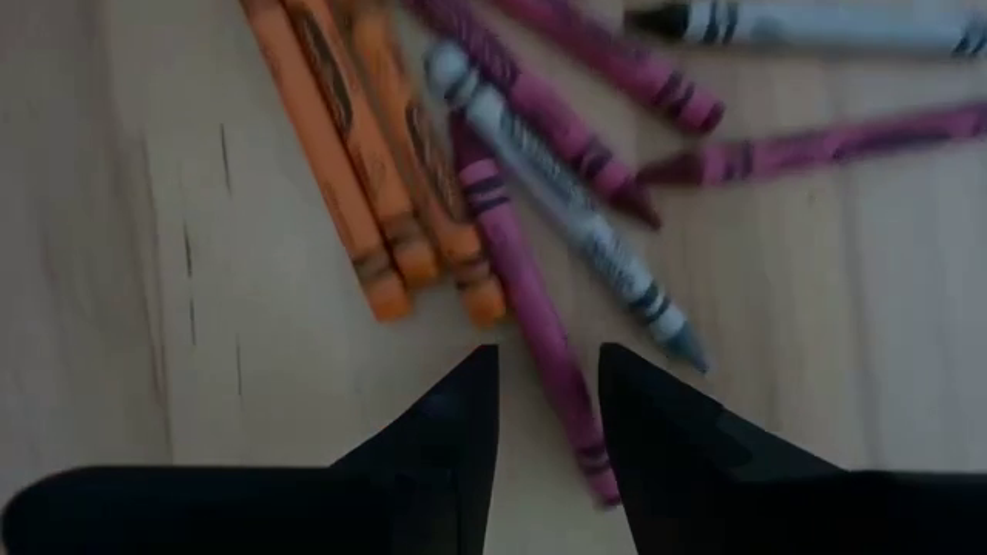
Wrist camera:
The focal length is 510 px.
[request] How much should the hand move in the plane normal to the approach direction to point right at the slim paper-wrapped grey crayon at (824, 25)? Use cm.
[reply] right: 6.2 centimetres; up: 7.0 centimetres
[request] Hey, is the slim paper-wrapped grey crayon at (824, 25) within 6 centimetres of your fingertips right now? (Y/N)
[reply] N
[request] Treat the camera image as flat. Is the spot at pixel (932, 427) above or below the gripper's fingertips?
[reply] below
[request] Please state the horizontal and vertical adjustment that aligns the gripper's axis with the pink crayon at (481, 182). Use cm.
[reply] left: 1.4 centimetres; up: 3.8 centimetres
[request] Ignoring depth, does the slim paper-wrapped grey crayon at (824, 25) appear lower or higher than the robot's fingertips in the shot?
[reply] higher
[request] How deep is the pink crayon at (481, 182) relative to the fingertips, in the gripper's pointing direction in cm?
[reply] about 1.0 centimetres
